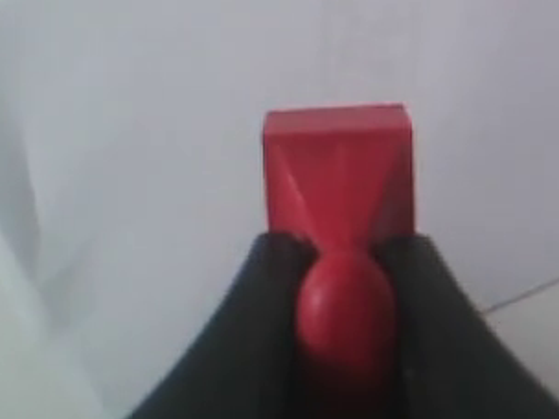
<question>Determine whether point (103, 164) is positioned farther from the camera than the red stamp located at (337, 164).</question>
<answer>Yep.</answer>
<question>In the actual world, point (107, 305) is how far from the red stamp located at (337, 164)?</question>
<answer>About 103 millimeters, straight-line.</answer>
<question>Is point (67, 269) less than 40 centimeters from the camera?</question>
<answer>Yep.</answer>
